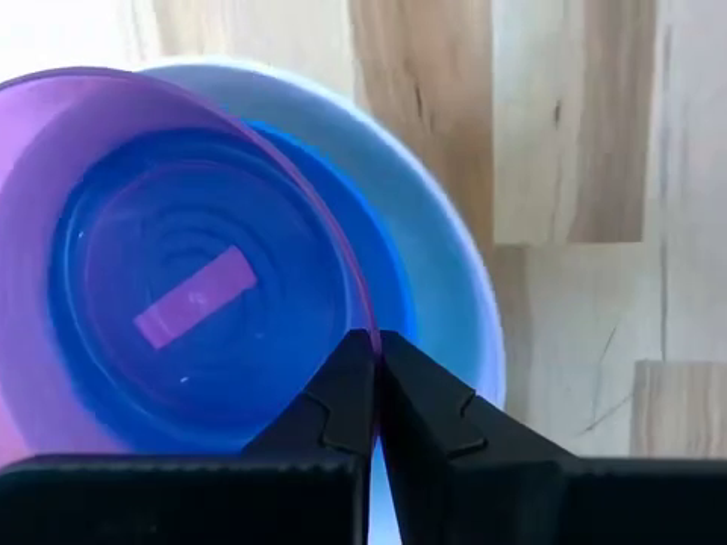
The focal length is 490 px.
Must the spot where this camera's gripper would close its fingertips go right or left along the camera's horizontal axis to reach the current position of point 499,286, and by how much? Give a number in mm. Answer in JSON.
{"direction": "right", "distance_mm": 44}

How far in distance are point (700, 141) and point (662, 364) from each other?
7.0 centimetres

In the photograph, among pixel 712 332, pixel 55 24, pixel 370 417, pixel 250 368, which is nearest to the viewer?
pixel 370 417

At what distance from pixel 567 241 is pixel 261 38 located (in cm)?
12.4

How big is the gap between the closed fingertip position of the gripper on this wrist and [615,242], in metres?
0.097

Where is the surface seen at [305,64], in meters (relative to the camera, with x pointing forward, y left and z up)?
(0.168, 0.020, 0.072)

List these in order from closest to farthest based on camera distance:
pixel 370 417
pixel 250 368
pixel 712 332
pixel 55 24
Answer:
pixel 370 417
pixel 250 368
pixel 712 332
pixel 55 24

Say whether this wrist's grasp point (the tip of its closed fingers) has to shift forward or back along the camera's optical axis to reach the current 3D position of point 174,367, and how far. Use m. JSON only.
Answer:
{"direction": "forward", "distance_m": 0.028}

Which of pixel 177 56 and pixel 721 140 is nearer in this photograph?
pixel 721 140

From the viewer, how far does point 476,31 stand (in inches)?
6.15

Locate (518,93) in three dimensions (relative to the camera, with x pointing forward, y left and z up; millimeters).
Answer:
(157, -48, 56)

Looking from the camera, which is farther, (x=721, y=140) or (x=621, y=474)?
(x=721, y=140)

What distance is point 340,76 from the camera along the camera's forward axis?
0.167 metres

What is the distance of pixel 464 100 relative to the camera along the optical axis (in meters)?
0.161

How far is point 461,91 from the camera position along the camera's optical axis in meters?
0.161

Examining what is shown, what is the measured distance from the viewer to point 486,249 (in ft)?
0.555

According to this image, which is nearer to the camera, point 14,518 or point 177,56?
point 14,518

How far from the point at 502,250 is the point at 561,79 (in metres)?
0.055

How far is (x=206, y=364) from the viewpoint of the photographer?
137 mm

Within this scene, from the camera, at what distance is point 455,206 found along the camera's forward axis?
0.168 m

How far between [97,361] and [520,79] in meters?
0.154

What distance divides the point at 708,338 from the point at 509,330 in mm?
60

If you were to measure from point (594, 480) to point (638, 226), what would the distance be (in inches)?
5.67

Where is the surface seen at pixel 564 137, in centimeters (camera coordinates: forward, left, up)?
(15.7, -6.2, 4.2)

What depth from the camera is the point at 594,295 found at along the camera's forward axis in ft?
0.542

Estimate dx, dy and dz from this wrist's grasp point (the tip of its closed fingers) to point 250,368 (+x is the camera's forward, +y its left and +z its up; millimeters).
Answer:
(27, 34, -7)

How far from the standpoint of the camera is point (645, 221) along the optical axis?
158mm
